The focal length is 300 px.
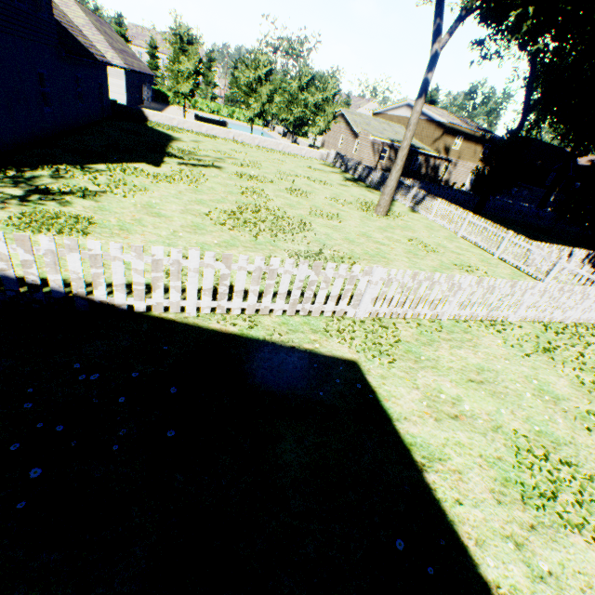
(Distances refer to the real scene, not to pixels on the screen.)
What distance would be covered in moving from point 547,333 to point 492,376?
388 centimetres

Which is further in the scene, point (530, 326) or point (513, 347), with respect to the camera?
point (530, 326)

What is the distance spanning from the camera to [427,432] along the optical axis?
4410 millimetres

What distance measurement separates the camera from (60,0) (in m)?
27.3

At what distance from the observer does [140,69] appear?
3622 cm

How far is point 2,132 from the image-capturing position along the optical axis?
10.5m

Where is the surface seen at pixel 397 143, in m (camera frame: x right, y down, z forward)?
(12.18, -18.75, 36.25)

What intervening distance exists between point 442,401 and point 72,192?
36.4ft

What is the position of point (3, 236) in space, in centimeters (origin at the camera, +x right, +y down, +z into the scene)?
(-389, -81, 394)

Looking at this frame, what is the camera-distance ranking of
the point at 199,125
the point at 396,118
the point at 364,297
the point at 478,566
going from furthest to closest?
the point at 396,118 → the point at 199,125 → the point at 364,297 → the point at 478,566

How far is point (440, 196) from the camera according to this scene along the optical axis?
24938mm

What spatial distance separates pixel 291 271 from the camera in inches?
214

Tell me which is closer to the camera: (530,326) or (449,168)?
(530,326)

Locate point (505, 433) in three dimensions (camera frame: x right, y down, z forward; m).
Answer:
(3.32, 2.18, 4.76)

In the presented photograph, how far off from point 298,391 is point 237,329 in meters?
1.65

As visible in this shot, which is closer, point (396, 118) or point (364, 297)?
point (364, 297)

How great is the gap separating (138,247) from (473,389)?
20.5ft

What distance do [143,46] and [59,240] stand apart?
93897mm

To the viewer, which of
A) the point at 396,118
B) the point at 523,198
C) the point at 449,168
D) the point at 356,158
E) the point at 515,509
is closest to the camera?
the point at 515,509

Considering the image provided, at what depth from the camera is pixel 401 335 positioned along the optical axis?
21.3 feet

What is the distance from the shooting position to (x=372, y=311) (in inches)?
262

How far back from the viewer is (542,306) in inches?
328

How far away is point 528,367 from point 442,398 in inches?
119
